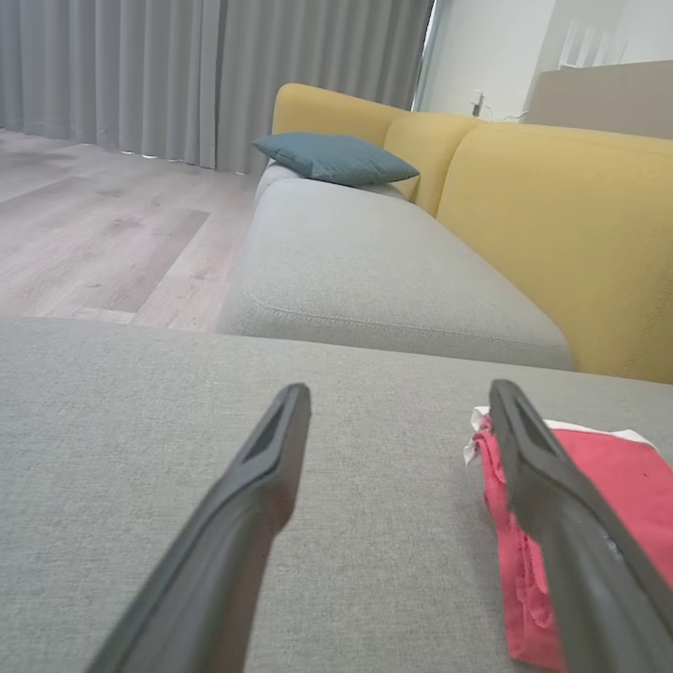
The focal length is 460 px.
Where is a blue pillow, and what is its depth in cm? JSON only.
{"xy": [336, 156], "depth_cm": 162.7}
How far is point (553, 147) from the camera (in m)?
1.010
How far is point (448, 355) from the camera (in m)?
0.679
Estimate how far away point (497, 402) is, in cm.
9.8
